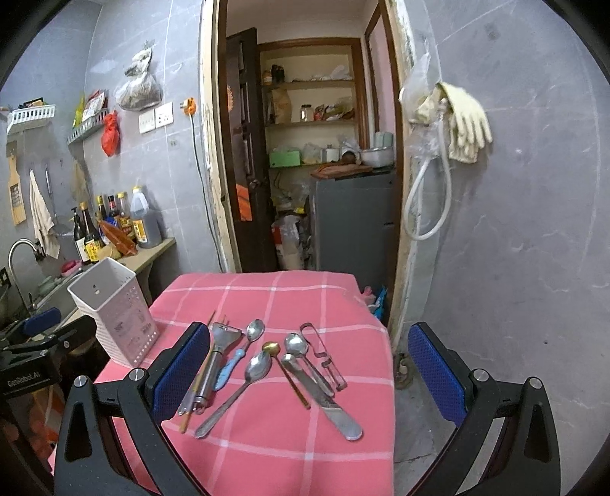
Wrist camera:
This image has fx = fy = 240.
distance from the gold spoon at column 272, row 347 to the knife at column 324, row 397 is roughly 126 millimetres
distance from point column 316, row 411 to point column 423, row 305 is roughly 873 millimetres
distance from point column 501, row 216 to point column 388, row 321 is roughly 788 millimetres
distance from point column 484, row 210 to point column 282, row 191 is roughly 1798 millimetres
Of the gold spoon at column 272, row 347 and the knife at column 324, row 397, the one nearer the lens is the knife.
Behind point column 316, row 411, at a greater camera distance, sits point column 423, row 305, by 707 millimetres.
